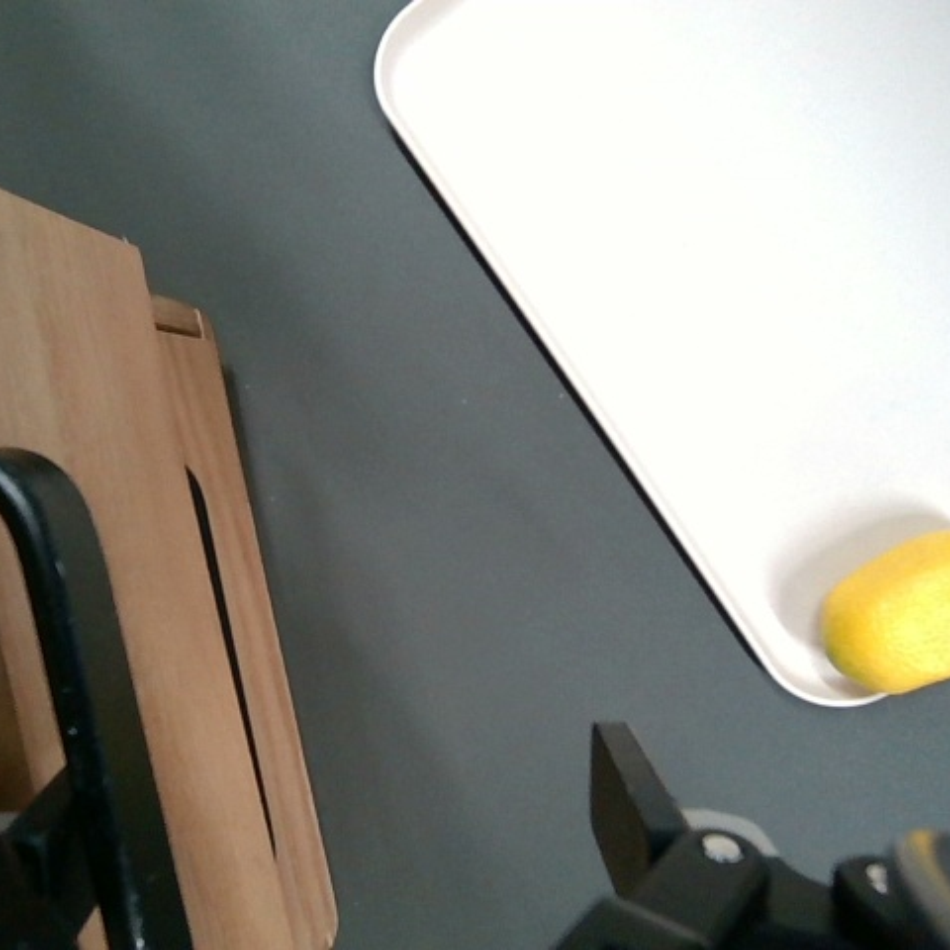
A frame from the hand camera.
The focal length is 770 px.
Distance from the claw tips to the black bar handle seen at (38, 503) is estimated at 3.1 in.
Along the tool axis, the lemon sits beyond the tool tip by 5.5 in.
With the gripper as reference, the lemon sits to the right.
